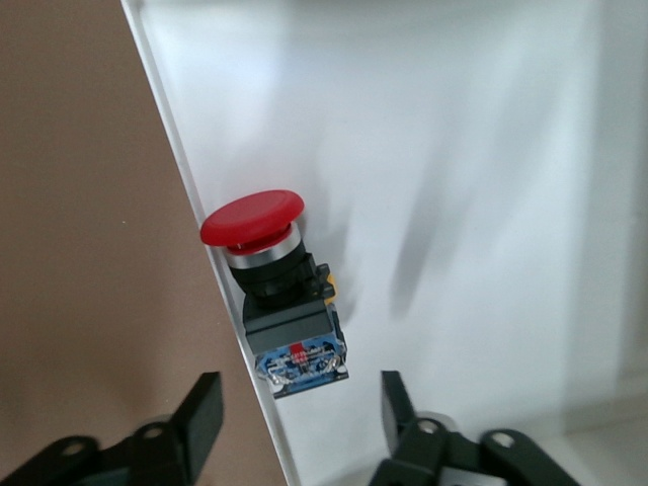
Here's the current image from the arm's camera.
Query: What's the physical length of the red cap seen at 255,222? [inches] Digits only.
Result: 1.6
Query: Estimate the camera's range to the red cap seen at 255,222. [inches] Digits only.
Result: 5.6
